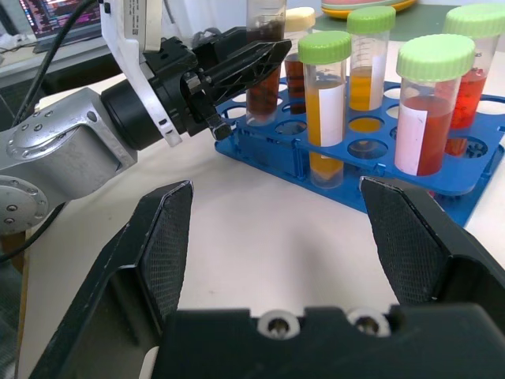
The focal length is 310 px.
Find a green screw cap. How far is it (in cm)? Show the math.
Location: (325, 47)
Opposite edges: (299, 47), (350, 47)
Apparent size = 350 - 299 = 51 px
Physical size: about 3.2 cm
Distance from the camera = focal length * physical size / apparent size = 310 * 3.2 / 51 = 19.5 cm
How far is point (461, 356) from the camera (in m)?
0.044
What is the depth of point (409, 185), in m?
0.083
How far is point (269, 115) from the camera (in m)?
0.269
